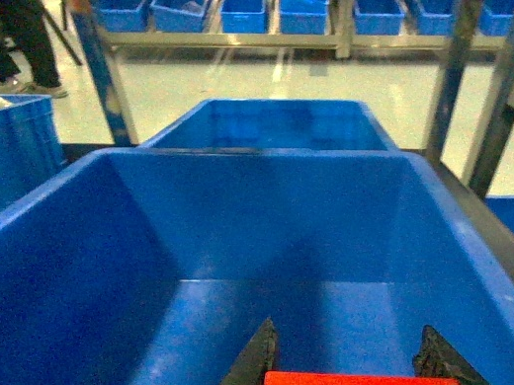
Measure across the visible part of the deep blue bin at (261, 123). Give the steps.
True size ≈ 33.0 cm
Opposite edges: (174, 123), (380, 125)
Size in the image = √((380 - 174)² + (125 - 123)²) = 206 px
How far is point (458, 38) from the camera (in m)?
0.720
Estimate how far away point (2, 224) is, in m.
0.290
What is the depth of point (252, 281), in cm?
50.4
